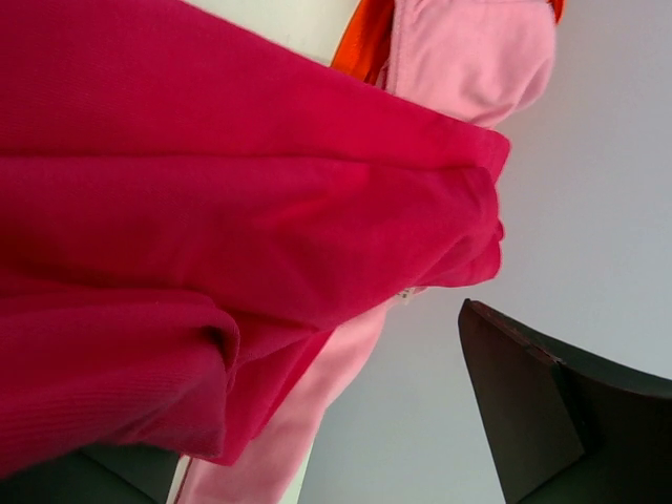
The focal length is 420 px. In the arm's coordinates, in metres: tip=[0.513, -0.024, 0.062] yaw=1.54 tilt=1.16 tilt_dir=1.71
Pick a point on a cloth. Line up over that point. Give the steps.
Cloth: at (473, 60)
Where the gripper would land: (281, 291)
Offset right in the image ≈ 0.162 m
Offset up in the image ≈ 0.044 m
Image right, in the arm's axes = (cos(yaw), sin(yaw)) = (cos(1.54), sin(1.54)) = (0.031, 1.000)
Image up, in the arm's axes = (-sin(yaw), cos(yaw)) = (-1.000, 0.031)
Move = offset right × image right + offset up × image up = 0.162 × (0.031, 1.000) + 0.044 × (-1.000, 0.031) = (-0.039, 0.163) m
New position = tip + move = (0.513, -0.024) + (-0.039, 0.163) = (0.474, 0.139) m
Length of the move = √((-0.039)² + 0.163²) = 0.168 m
Lined up to begin with (within 0.02 m)? 0.168 ≥ 0.02, so no
